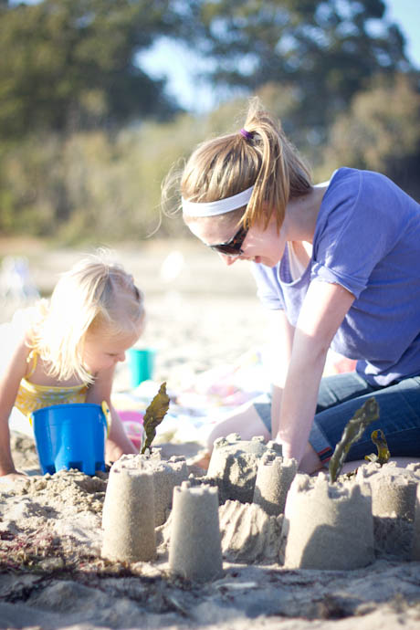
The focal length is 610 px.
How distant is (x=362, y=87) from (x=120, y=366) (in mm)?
23072

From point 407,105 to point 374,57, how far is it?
7817mm

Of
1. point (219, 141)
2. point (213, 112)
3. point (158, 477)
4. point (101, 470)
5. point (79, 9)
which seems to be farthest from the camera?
point (79, 9)

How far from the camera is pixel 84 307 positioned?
8.59ft

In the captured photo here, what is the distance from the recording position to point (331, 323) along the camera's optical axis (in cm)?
206

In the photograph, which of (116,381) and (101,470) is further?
(116,381)

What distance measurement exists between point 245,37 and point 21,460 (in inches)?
1147

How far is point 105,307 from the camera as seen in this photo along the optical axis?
2656 mm

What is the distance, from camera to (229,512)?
1764mm

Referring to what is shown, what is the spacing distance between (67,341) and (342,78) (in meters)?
25.3

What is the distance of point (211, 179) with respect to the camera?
210cm

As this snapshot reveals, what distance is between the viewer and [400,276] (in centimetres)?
230

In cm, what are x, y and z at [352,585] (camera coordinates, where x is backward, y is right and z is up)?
(-142, 33, -63)

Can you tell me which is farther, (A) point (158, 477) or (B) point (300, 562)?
(A) point (158, 477)

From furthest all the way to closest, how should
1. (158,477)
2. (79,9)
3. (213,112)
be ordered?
(79,9), (213,112), (158,477)

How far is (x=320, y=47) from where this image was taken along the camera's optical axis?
26938 mm

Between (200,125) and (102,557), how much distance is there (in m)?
23.2

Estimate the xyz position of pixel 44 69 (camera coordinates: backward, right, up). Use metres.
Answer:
(-30.38, -8.30, 12.28)

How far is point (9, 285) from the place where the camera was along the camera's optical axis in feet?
32.0

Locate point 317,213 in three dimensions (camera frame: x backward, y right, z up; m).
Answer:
(-2.25, 0.40, 0.38)

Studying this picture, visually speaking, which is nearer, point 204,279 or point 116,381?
point 116,381

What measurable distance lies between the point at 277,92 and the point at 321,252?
2304 centimetres

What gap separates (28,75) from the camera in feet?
99.7
